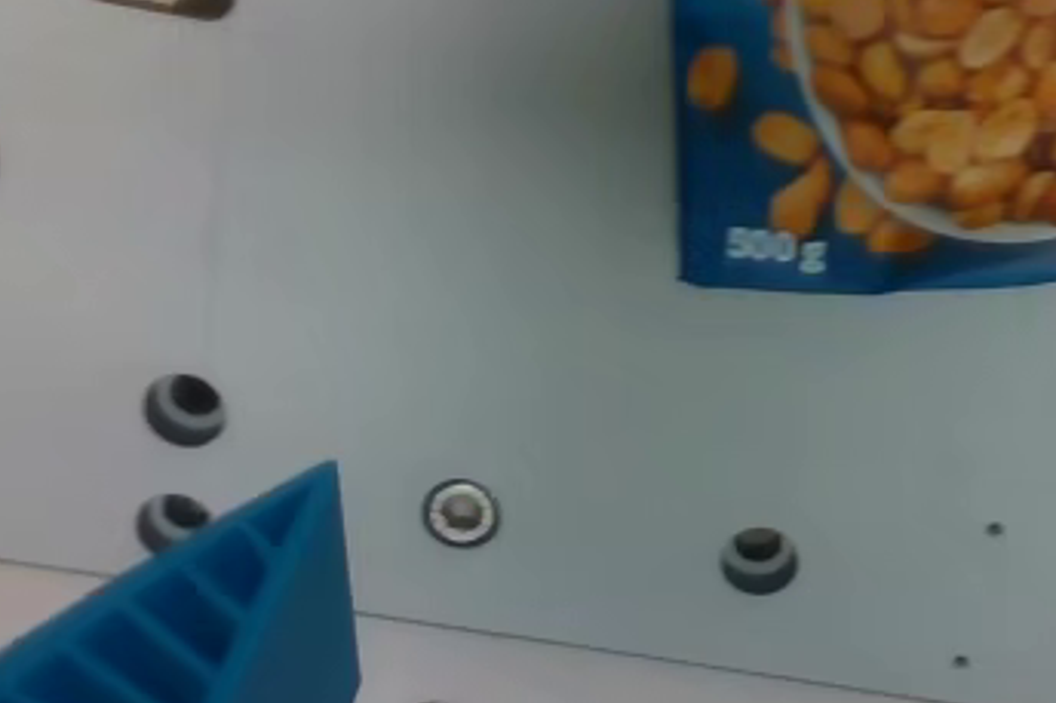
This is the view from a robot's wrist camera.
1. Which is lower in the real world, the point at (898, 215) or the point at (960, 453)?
The point at (960, 453).
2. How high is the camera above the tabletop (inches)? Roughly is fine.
15 inches.
